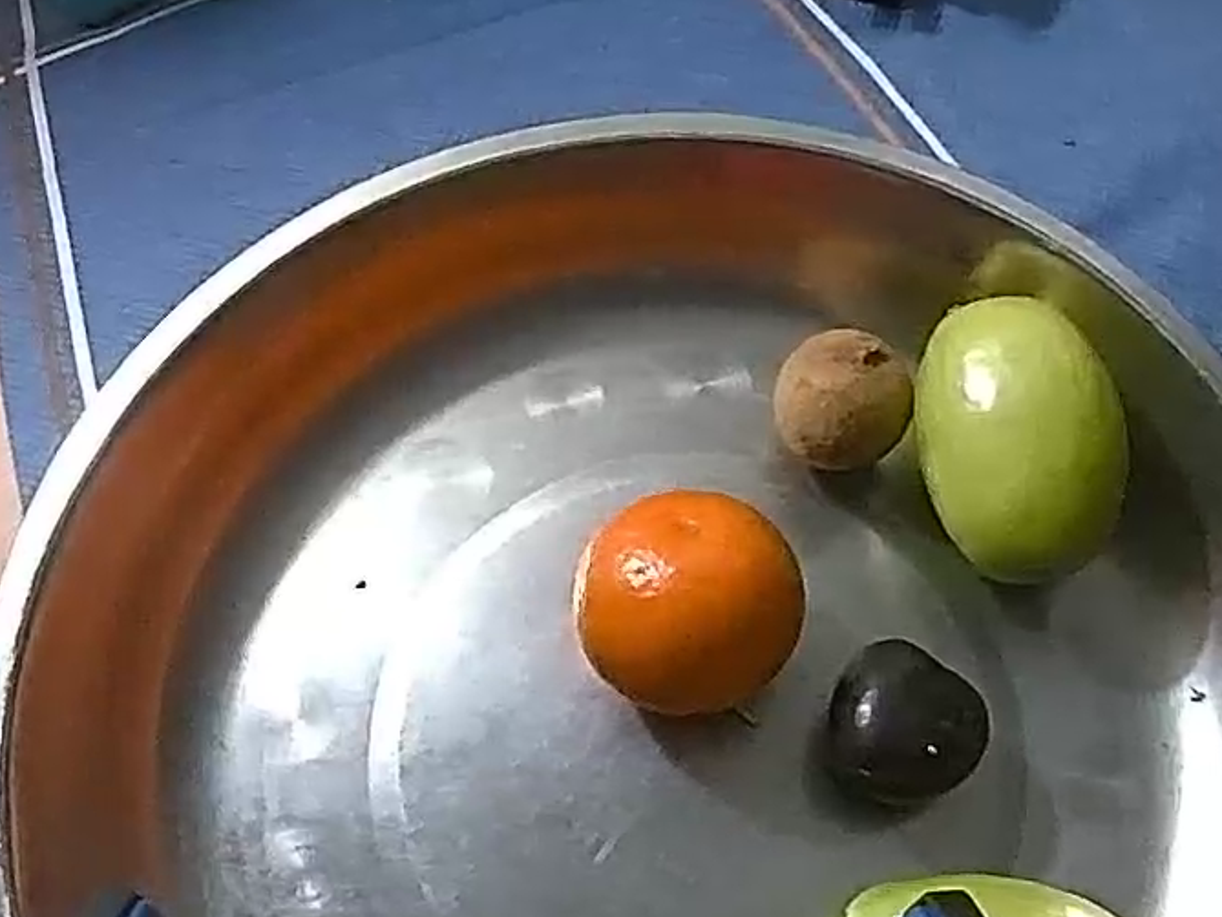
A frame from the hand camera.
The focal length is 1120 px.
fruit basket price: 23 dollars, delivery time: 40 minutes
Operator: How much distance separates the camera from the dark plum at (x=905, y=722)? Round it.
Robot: 7 inches.
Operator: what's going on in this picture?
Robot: a shiny round metal dish sits on a blue surface with white lines, holding an orange citrus fruit, a dark plum-like fruit, a small brown round fruit and a green oval one, with another green thing partly in view at the bottom edge.
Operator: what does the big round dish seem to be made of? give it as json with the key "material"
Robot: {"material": "metal"}
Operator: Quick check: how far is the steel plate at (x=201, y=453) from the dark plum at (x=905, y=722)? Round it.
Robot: My estimate is 5 inches.
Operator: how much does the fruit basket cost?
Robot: 23 dollars
